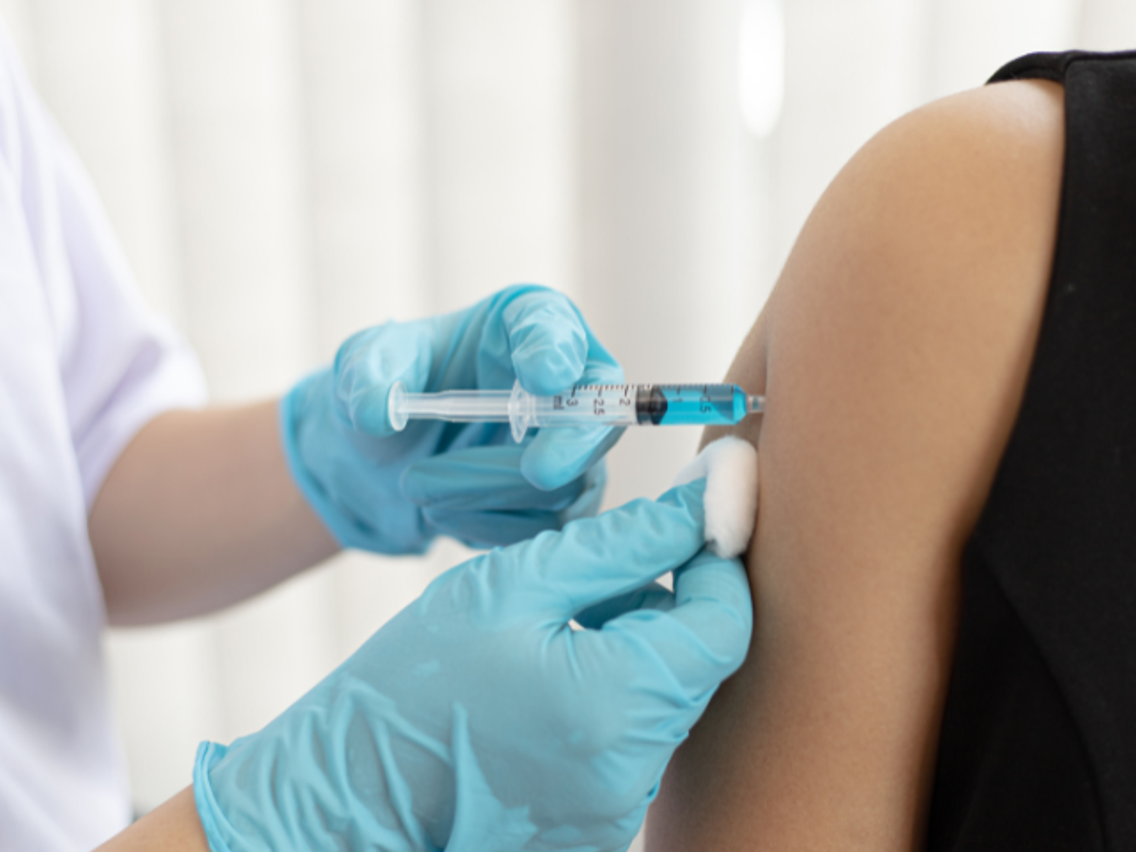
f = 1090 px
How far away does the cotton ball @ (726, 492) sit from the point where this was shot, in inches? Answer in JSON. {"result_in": 10.3}
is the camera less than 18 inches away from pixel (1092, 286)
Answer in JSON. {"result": true}
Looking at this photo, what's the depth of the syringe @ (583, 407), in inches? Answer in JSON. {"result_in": 11.8}
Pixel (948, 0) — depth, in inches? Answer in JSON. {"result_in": 16.3}
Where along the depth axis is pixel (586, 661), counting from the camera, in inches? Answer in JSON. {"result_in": 9.8}
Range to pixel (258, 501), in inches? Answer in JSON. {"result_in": 15.7}
